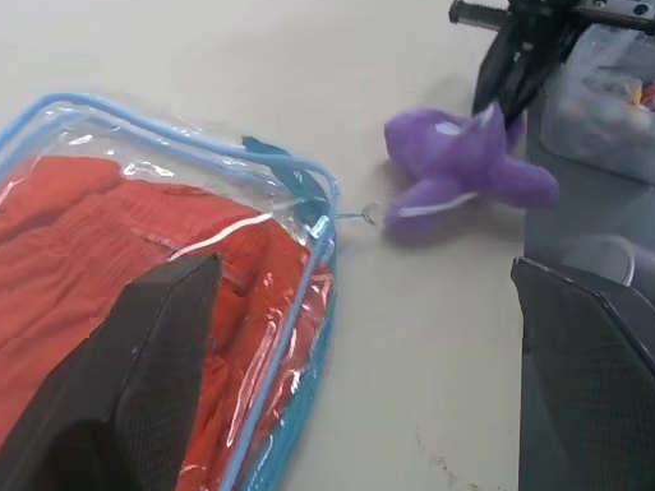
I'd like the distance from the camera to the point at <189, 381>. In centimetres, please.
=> approx. 8.2 centimeters
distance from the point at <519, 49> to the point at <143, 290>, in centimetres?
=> approx. 27.9 centimeters
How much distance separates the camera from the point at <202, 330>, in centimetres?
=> approx. 9.1 centimeters
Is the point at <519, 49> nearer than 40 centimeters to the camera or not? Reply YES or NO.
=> YES
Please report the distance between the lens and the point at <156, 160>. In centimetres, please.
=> approx. 28.7 centimeters
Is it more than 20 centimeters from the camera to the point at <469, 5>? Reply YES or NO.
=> YES
